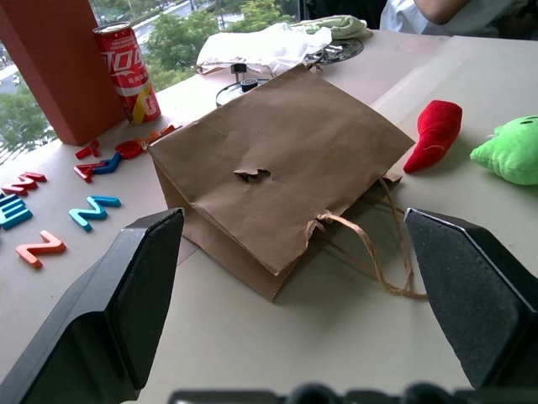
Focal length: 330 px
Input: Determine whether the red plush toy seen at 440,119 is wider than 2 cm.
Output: Yes
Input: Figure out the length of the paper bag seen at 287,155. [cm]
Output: close to 20.6 cm
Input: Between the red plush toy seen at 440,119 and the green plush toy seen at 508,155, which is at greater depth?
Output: The red plush toy, I'd say.
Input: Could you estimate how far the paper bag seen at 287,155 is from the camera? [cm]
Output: About 28.1 cm.
